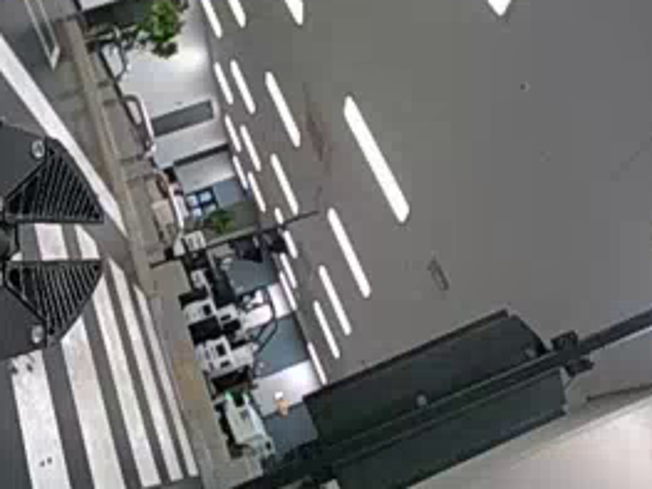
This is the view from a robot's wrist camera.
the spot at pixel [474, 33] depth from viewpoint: 2.92 metres
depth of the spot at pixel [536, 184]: 2.87 metres
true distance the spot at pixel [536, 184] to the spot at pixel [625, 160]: 0.62 metres
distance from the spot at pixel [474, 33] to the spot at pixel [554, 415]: 2.05 metres
